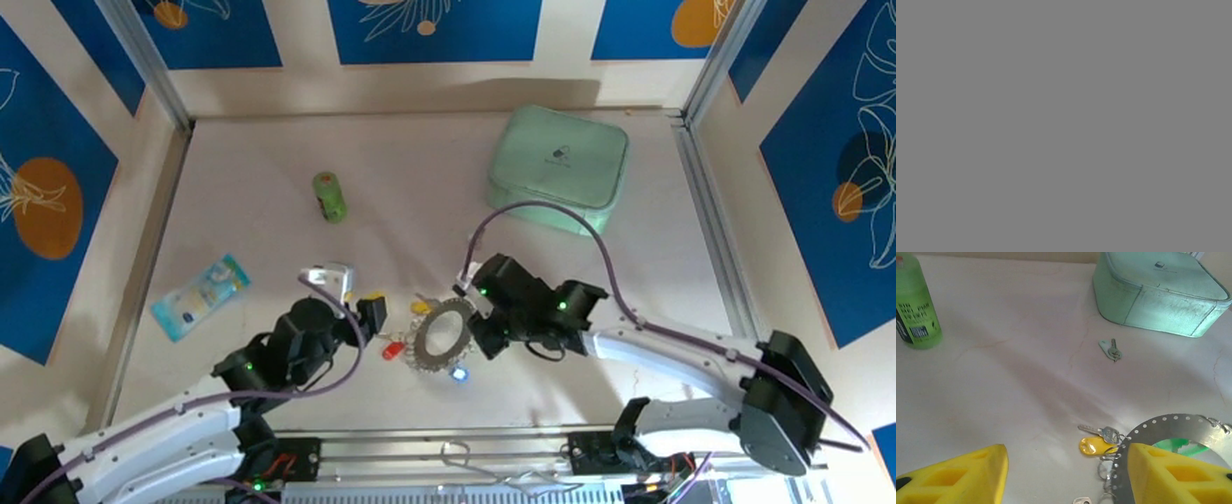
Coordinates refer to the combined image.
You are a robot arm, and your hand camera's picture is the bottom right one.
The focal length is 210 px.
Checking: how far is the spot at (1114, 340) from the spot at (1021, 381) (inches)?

7.8 inches

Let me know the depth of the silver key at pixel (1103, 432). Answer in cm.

26.3 centimetres

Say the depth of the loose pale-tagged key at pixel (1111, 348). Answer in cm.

36.3 centimetres

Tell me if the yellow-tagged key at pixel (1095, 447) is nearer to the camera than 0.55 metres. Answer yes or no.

Yes

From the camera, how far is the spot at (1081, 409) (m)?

0.278 metres

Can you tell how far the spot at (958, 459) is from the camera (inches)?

3.0 inches

